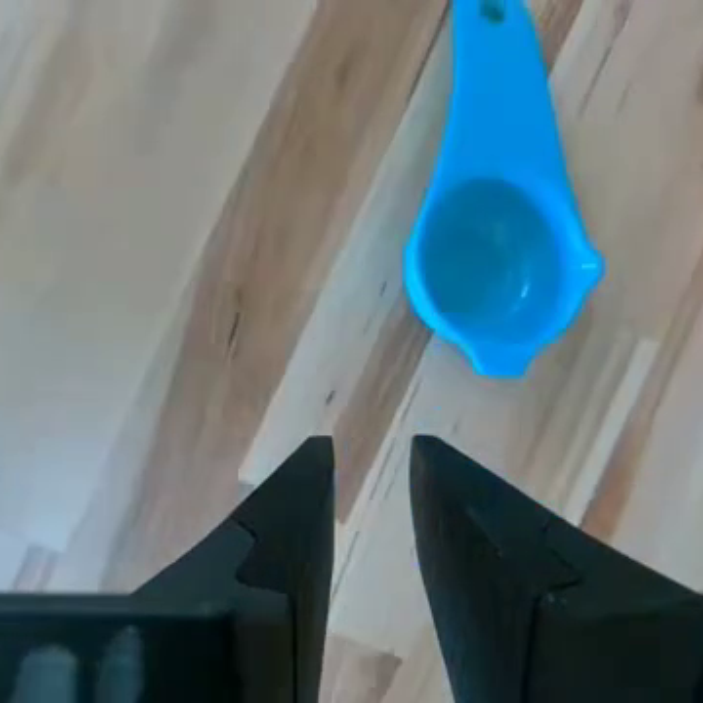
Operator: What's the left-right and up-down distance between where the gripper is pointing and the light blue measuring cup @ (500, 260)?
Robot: Depth aside, aligning with the light blue measuring cup @ (500, 260) needs a move of 0.055 metres to the right and 0.010 metres up.
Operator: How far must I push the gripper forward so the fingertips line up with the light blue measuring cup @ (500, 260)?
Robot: Only counting the approach direction, the light blue measuring cup @ (500, 260) is forward of the fingertip plane by 0.131 metres.
